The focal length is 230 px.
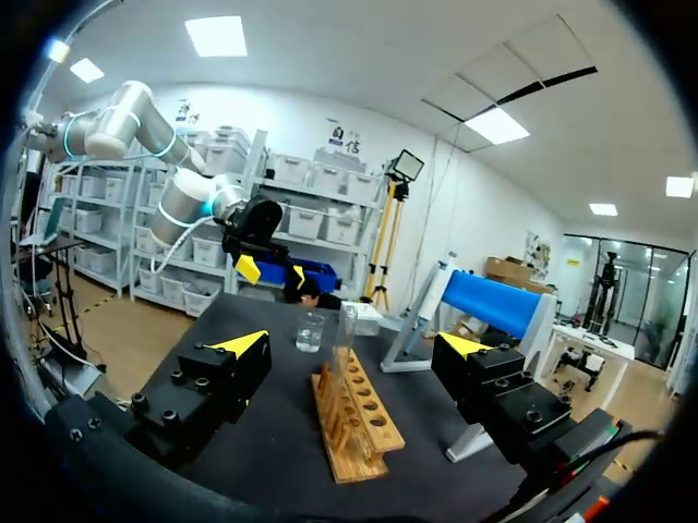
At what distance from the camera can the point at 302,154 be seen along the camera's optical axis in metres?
2.298

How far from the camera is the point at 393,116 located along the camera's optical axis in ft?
8.071

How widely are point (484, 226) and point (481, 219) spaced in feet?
0.403

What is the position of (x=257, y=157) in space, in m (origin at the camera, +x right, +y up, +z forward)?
(-0.808, 0.821, 1.701)

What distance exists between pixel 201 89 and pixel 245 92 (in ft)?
2.155

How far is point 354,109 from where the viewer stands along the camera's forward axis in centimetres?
237.3

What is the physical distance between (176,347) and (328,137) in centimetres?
250.4

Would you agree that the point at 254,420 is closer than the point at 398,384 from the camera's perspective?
Yes

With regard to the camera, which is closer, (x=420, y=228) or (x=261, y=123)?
(x=261, y=123)

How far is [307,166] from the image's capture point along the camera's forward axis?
71.48 inches

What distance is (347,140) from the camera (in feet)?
7.881

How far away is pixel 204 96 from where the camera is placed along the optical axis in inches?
72.98

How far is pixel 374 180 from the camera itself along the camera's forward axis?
1979mm

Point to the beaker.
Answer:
(310, 330)

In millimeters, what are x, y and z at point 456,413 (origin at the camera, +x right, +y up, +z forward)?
(201, -311, 337)

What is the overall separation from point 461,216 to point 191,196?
10.461 ft

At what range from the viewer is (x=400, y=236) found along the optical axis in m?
2.711

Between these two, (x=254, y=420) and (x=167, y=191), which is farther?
(x=167, y=191)
